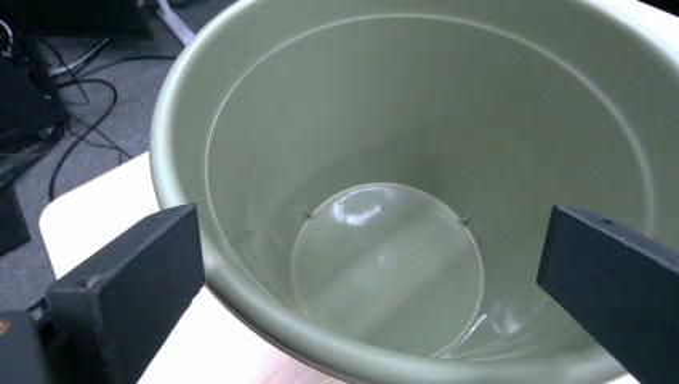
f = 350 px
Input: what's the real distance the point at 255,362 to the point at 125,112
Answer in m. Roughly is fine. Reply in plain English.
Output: From the point at 255,362 to the point at 125,112 it is 1.41 metres.
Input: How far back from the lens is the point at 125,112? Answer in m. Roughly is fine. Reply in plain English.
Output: In this image, the depth of the point at 125,112 is roughly 1.36 metres.
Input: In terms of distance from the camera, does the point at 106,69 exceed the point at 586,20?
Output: Yes.
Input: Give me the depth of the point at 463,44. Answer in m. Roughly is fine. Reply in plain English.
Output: The depth of the point at 463,44 is 0.19 metres.
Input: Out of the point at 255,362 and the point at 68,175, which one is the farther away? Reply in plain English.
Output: In this photo, of the point at 255,362 and the point at 68,175, the more distant one is the point at 68,175.
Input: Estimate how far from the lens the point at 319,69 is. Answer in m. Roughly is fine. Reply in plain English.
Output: Seen from the camera, the point at 319,69 lies at a depth of 0.20 metres.
